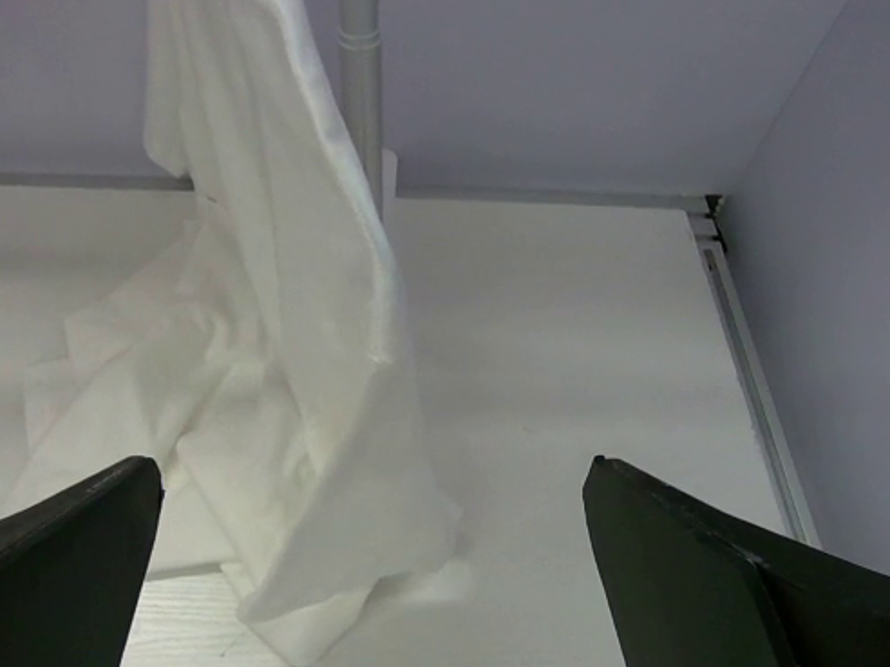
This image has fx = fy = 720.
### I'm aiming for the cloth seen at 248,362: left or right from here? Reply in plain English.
The cloth seen at 248,362 is positioned to the gripper's left.

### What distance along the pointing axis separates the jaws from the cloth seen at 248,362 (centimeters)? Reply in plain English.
The forward offset of the cloth seen at 248,362 from the gripper's fingertips along the approach axis is 28.8 centimeters.

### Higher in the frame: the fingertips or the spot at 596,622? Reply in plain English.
The fingertips are higher in the frame.

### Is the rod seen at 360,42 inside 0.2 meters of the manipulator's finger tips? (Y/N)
N

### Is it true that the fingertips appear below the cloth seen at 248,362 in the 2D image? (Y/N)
Y.

